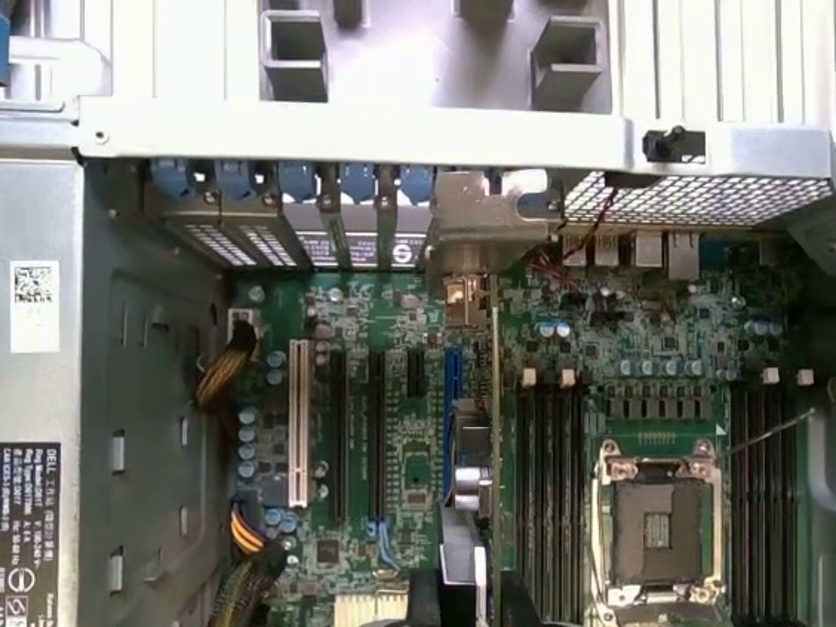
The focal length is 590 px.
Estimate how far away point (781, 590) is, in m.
0.328
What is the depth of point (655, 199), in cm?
24.7
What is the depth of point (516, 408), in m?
0.320
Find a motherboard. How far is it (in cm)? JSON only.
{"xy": [644, 525], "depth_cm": 32.3}
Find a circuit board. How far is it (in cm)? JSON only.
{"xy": [652, 349], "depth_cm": 32.8}
